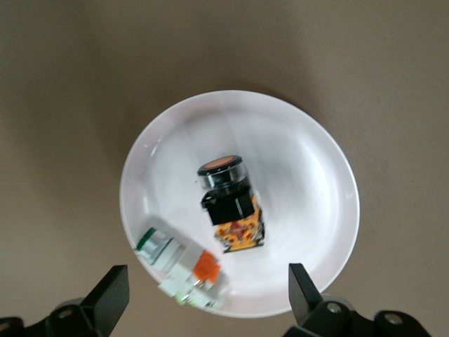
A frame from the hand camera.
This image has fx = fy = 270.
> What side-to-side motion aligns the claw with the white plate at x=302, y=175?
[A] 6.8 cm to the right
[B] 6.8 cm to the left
A
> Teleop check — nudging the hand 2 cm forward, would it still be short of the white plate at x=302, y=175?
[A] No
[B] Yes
B
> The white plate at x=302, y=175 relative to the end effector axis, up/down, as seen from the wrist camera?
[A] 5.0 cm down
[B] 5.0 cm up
B
